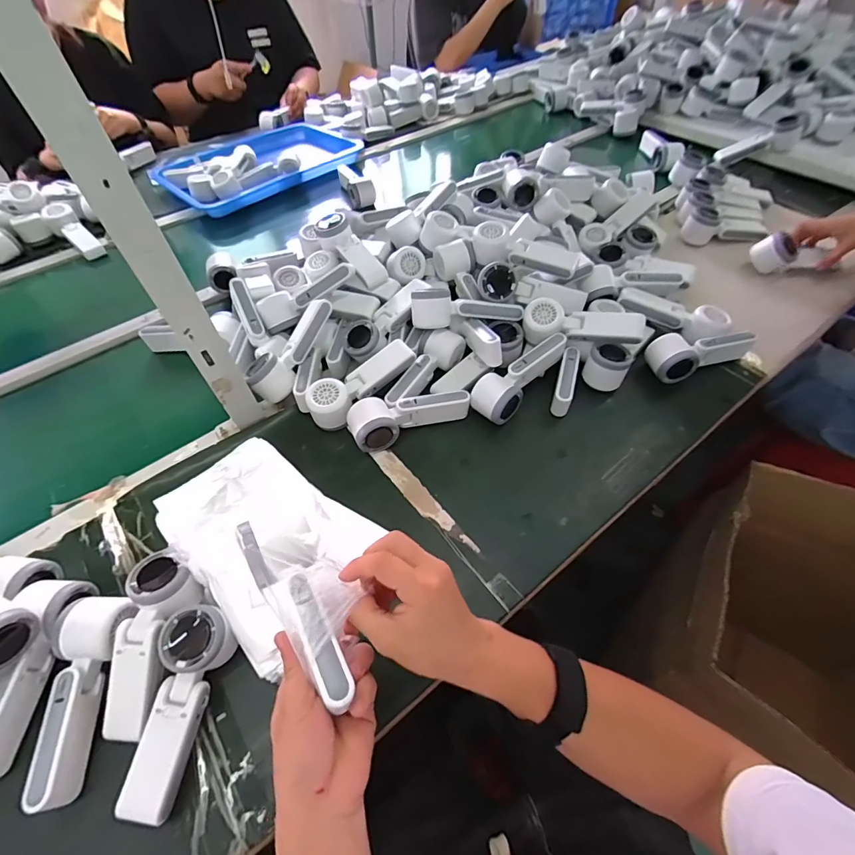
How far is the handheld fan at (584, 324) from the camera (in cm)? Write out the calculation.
Edges: (522, 321), (645, 319)
Actual size ≈ 17.9 cm
Apparent size = sqrt((645 - 522)^2 + (321 - 319)^2) = 123 px
Focal length ≈ 430 px
Depth = focal length * actual size / apparent size = 430 * 17.9 / 123 = 62.6 cm
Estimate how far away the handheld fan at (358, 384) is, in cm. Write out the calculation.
Edges: (314, 422), (402, 340)
Actual size ≈ 17.1 cm
Apparent size = sqrt((402 - 314)^2 + (422 - 340)^2) = 120 px
Depth = focal length * actual size / apparent size = 430 * 17.1 / 120 = 61.3 cm
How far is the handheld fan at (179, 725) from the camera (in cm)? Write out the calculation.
Edges: (207, 605), (150, 826)
Actual size ≈ 20.8 cm
Apparent size = sqrt((207 - 150)^2 + (826 - 605)^2) = 228 px
Depth = focal length * actual size / apparent size = 430 * 20.8 / 228 = 39.2 cm
